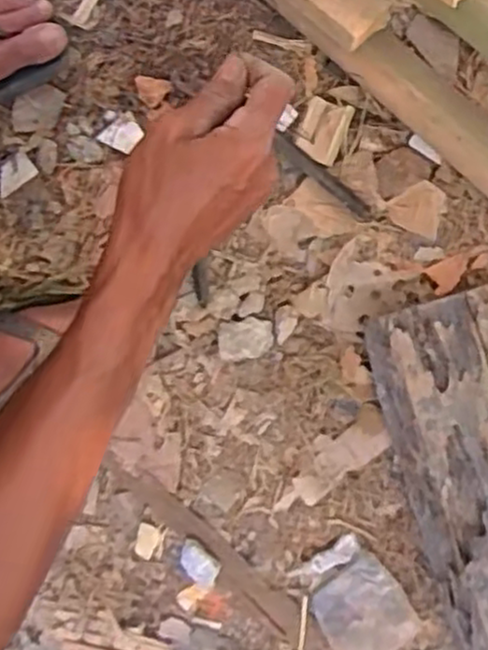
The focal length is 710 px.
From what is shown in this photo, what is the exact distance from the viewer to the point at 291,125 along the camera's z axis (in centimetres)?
63.8

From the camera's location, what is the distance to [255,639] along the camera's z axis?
677 mm

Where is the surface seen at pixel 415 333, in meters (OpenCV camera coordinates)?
(0.146, 0.004, 0.603)

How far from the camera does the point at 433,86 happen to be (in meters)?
0.585

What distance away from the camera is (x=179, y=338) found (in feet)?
2.153

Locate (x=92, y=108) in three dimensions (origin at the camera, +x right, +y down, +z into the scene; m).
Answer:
(-0.142, -0.206, 0.654)

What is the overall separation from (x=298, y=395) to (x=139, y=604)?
0.216 meters

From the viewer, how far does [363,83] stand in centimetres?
60.1

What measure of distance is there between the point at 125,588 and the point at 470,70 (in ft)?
1.799

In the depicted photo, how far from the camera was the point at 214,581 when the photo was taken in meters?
0.662

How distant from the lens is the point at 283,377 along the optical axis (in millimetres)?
654

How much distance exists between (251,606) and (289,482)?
0.345 feet

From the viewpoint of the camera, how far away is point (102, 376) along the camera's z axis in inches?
16.18

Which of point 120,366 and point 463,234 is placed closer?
point 120,366

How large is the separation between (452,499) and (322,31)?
40.4 cm

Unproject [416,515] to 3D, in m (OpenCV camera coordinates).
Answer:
(0.146, 0.150, 0.626)

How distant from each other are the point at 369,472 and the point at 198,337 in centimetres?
19.0

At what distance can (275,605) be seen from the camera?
673 mm

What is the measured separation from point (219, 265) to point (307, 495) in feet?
0.697
